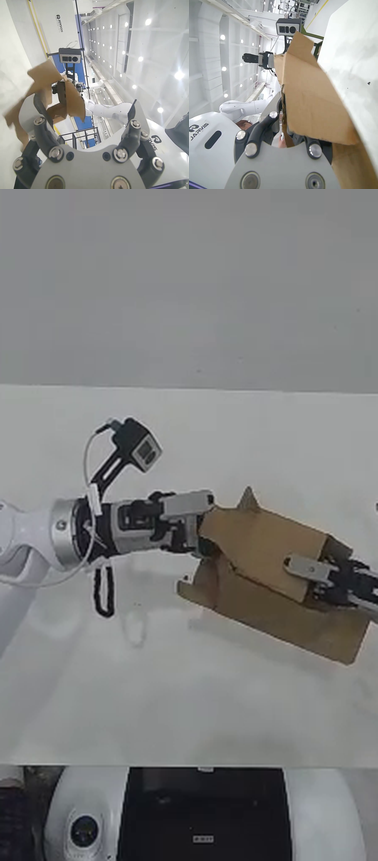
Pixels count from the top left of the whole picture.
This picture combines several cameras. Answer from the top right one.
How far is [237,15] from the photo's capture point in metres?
3.490

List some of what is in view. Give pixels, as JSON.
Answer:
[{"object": "carton", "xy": [311, 93]}]

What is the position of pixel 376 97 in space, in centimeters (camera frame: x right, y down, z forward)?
(22.9, 0.8, 18.5)

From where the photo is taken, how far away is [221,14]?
11.066ft

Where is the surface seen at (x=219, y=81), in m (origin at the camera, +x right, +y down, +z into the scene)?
(-3.090, -0.633, 4.065)

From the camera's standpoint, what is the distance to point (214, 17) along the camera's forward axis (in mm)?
3170

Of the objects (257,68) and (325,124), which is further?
(257,68)

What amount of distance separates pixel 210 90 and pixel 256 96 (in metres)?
2.809

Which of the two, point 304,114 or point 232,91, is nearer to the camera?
point 304,114

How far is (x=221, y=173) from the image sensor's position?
26.4 cm

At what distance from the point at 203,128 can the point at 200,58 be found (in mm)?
4580

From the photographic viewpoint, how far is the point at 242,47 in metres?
4.861

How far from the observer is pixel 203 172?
23.8cm

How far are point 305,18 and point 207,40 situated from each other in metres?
4.724

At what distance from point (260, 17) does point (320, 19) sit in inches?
129.09

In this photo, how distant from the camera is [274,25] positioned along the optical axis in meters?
4.188

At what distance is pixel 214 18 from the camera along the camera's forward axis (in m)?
3.201

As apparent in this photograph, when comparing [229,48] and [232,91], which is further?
[232,91]
